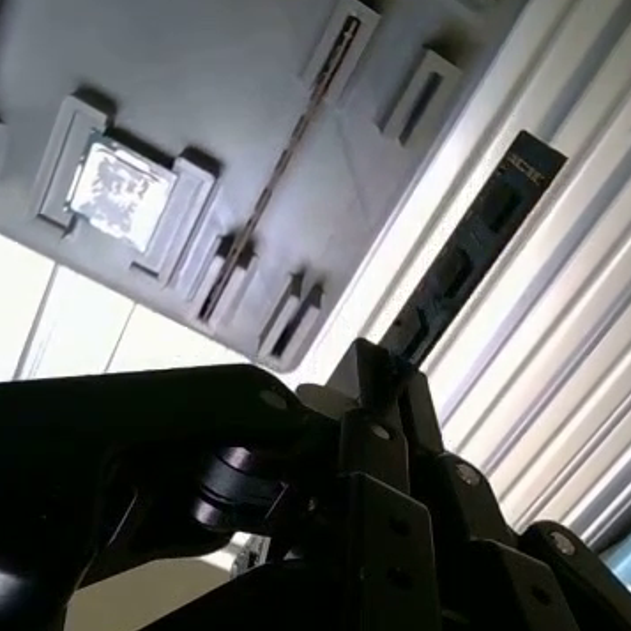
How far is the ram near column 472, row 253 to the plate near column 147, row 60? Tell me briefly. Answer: Around 204 mm.
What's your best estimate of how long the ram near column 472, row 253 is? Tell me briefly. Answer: I'd say 51 mm.
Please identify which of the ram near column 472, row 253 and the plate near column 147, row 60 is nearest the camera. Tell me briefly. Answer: The ram is nearer.
